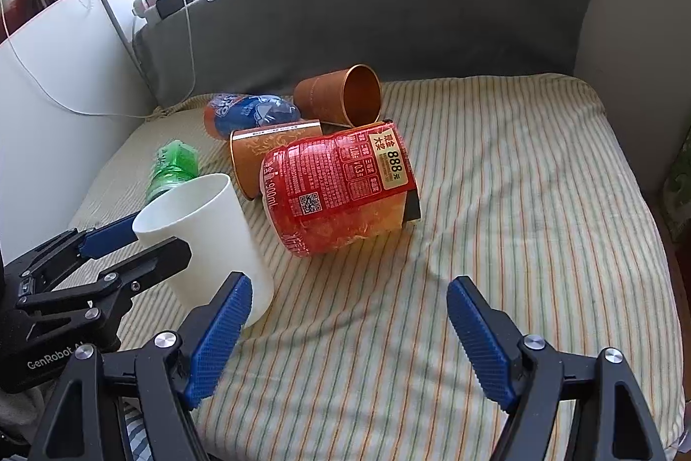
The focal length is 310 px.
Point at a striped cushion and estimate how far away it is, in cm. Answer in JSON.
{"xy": [348, 399], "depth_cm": 15.8}
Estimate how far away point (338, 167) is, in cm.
18.0
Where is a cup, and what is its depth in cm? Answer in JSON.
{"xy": [359, 102], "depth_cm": 34.2}
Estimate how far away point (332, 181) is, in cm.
17.7
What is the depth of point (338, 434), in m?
0.143
